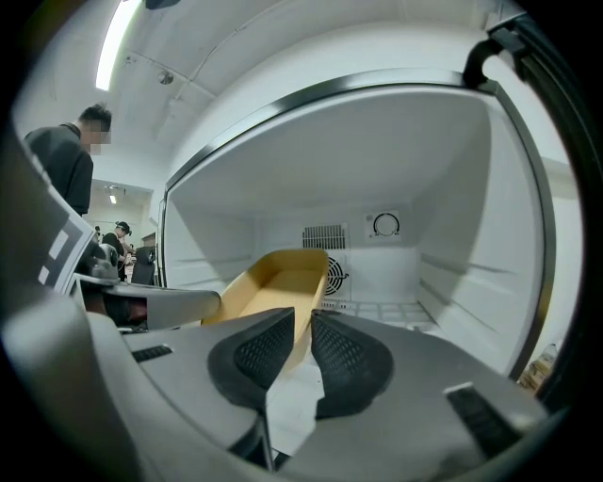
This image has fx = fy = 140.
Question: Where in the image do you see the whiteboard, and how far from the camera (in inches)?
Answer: I don't see a whiteboard.

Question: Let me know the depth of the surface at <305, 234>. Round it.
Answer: Around 12 inches.

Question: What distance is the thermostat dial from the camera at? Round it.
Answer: That's 9 inches.

